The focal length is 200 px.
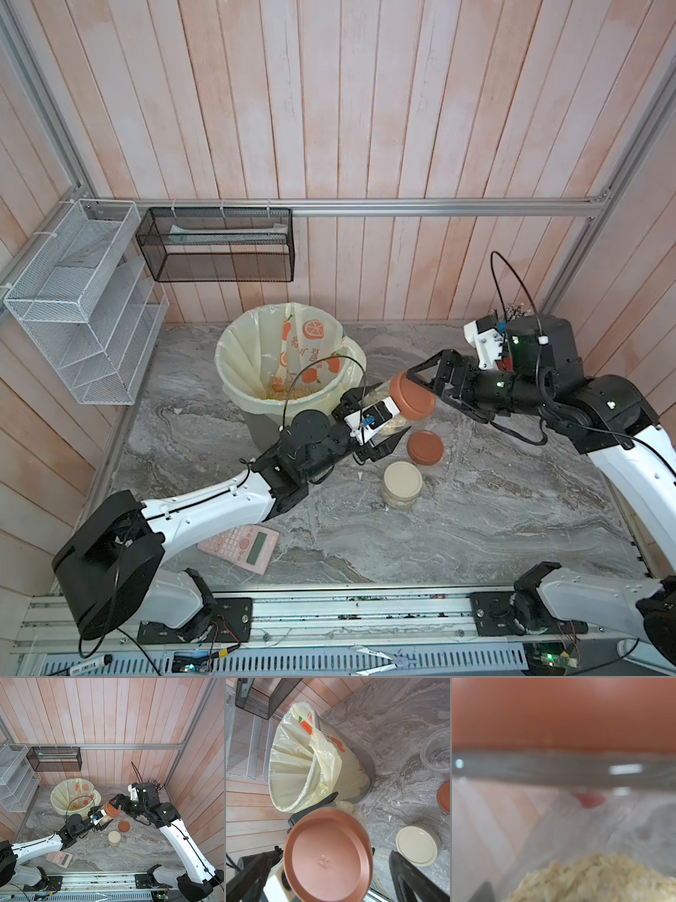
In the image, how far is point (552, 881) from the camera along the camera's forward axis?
0.078 meters

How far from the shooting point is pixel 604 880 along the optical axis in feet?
0.181

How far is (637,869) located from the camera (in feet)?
0.184

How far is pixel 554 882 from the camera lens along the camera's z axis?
78 mm

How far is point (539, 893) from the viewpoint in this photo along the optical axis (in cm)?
7.7
